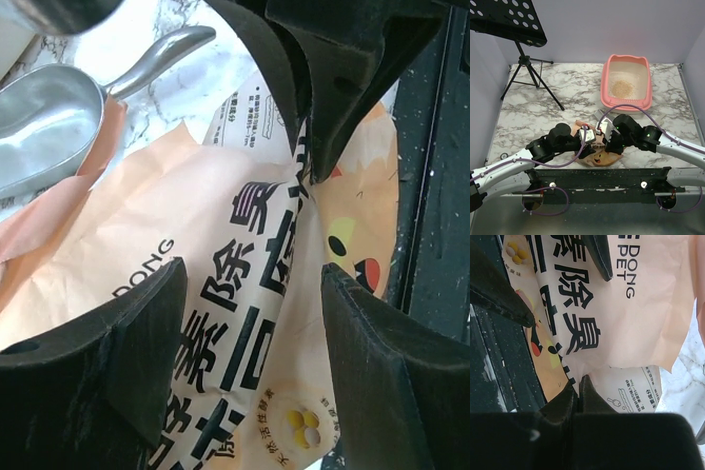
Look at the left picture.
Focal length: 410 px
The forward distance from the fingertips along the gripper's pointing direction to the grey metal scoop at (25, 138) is 0.176 metres.
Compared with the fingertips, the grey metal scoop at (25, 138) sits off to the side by 0.186 metres to the left.
